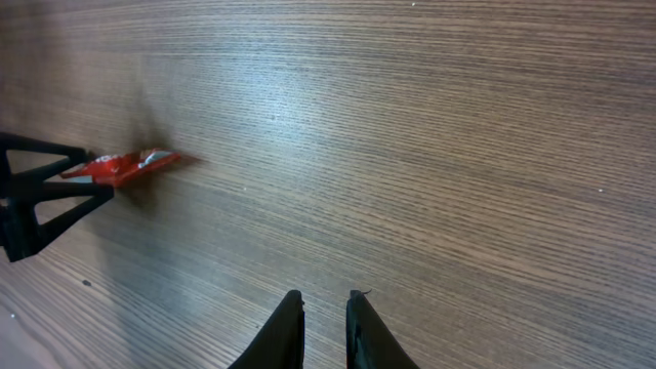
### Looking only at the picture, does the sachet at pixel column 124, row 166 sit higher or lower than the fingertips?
higher

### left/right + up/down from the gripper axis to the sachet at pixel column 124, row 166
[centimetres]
17.6 left / 3.5 down

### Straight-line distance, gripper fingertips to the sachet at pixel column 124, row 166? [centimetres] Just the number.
26.6

